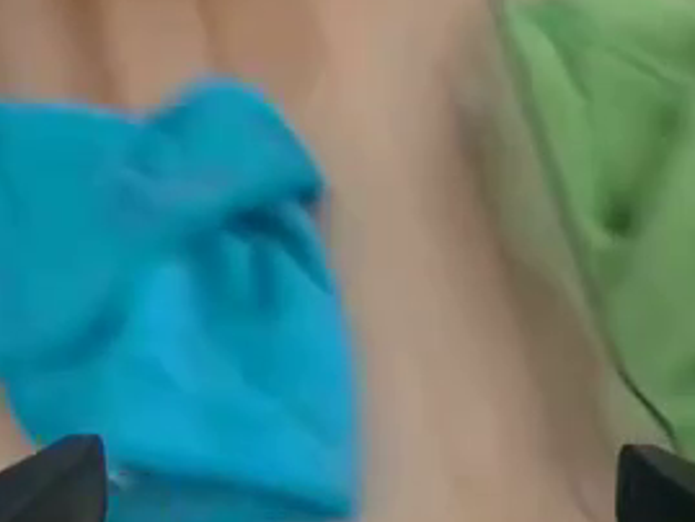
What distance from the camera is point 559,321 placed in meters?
0.335

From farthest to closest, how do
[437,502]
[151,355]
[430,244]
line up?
1. [430,244]
2. [437,502]
3. [151,355]

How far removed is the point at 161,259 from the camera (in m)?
0.285

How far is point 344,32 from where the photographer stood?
0.385 meters

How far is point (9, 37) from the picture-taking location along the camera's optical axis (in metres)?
0.374

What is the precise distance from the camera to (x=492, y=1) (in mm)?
396

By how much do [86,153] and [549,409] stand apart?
0.656ft

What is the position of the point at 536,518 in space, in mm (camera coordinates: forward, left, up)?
(303, -68, -94)

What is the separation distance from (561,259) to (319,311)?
8.7cm

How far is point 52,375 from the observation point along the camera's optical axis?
0.286m

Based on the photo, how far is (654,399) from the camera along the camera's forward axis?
10.45 inches

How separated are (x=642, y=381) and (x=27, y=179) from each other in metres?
0.230

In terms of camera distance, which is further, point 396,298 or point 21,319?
point 396,298

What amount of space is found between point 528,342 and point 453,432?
48 mm

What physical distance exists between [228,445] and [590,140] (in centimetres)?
15.9

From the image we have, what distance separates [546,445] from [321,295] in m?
0.101

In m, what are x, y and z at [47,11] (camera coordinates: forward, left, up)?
(0.381, 0.136, 0.113)

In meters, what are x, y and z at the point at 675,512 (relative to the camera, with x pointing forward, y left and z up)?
(0.092, -0.036, -0.028)

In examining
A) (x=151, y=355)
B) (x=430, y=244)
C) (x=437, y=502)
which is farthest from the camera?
(x=430, y=244)

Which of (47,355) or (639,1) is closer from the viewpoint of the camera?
(47,355)

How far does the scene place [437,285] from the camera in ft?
1.109

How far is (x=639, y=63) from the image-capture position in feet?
0.987

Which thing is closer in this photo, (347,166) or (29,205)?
(29,205)
